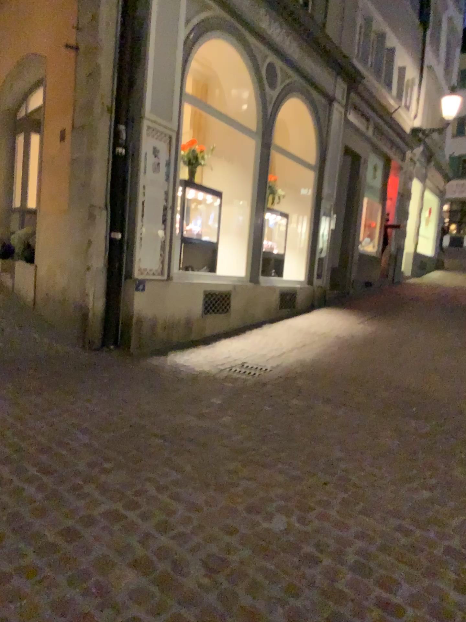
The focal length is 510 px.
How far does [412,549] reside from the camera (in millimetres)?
2217

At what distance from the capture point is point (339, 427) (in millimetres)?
3494

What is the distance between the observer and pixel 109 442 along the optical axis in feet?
9.45

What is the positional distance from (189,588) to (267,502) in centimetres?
70

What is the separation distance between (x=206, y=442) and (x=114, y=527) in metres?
1.01

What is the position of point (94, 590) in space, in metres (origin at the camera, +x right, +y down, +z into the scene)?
(-0.46, 0.97, 1.73)

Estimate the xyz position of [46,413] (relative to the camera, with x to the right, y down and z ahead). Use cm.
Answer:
(-117, 68, 320)

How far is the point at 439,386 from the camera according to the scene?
475 centimetres

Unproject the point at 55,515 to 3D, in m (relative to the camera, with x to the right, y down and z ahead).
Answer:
(-0.73, 0.88, 2.13)

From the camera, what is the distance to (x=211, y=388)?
413 cm

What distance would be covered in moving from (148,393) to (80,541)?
1878mm

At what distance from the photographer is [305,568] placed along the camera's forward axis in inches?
78.5

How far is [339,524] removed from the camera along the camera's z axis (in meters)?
2.32

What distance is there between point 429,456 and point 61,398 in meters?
2.44

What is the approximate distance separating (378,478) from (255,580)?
3.85 ft

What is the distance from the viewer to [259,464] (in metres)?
2.82

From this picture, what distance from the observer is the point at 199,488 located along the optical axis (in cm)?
248
